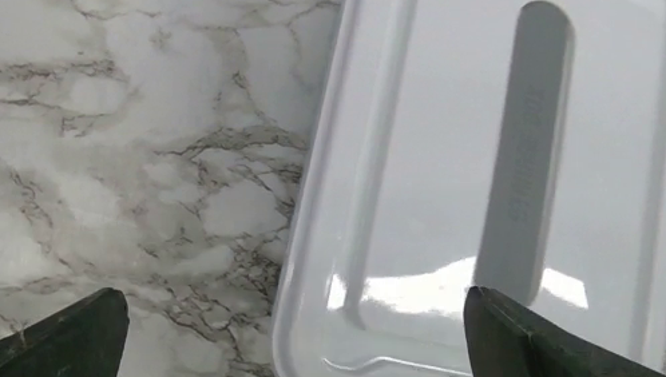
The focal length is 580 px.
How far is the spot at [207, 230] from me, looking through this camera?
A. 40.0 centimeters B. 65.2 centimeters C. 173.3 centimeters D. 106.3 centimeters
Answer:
A
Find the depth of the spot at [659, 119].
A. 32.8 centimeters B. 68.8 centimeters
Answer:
A
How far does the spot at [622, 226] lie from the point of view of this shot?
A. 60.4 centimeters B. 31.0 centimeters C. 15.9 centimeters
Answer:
B
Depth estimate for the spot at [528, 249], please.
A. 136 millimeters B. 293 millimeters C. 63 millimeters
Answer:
B
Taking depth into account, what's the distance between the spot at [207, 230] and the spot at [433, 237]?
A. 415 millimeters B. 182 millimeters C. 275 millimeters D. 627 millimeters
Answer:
B
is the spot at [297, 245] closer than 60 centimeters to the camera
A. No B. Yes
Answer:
B
